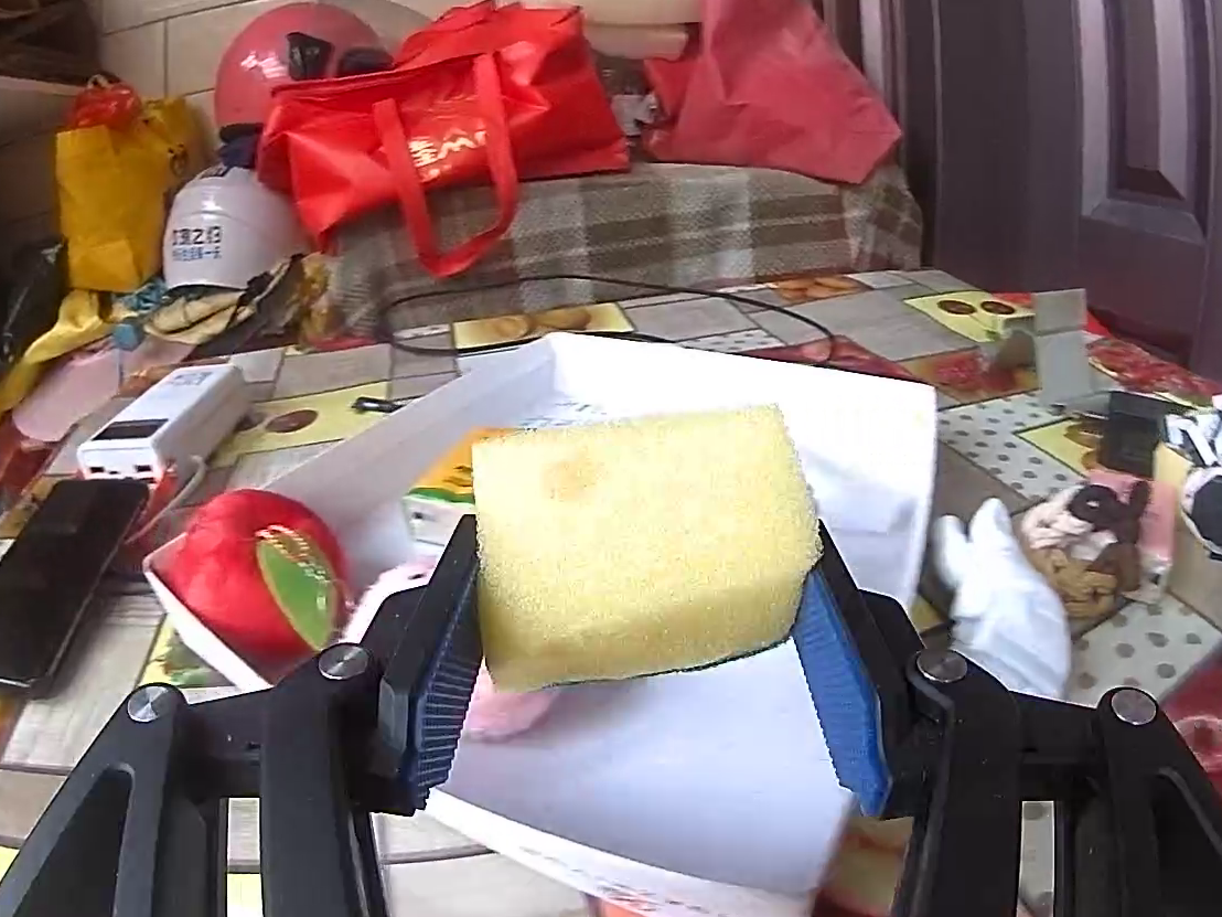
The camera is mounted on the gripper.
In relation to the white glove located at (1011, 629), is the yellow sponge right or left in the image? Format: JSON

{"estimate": "left"}

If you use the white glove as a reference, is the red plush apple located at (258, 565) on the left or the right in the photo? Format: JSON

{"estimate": "left"}

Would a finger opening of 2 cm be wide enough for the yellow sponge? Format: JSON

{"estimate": false}

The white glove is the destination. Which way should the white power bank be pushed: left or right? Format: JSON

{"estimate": "right"}

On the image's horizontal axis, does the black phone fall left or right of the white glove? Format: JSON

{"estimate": "left"}

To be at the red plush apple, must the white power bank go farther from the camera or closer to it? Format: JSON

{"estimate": "closer"}

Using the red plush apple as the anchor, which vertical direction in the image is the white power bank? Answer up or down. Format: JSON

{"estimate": "up"}

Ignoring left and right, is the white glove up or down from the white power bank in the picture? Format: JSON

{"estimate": "down"}

